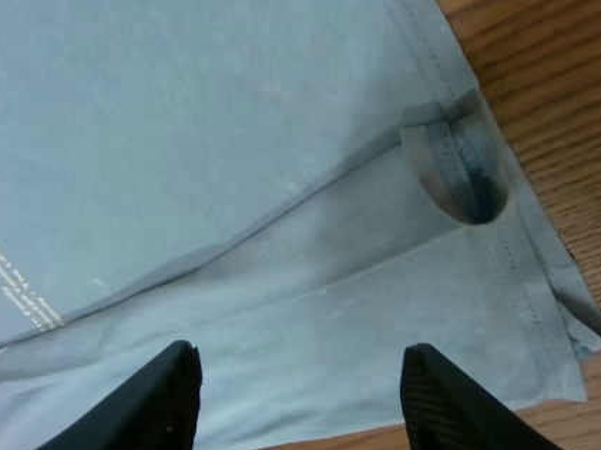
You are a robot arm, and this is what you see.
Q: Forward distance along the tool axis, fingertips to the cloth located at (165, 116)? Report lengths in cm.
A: approx. 11.5 cm
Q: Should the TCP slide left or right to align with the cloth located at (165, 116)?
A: left
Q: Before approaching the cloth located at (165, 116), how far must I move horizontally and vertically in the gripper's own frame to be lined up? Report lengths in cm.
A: left: 5.6 cm; up: 2.3 cm
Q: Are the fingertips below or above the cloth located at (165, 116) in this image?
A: below
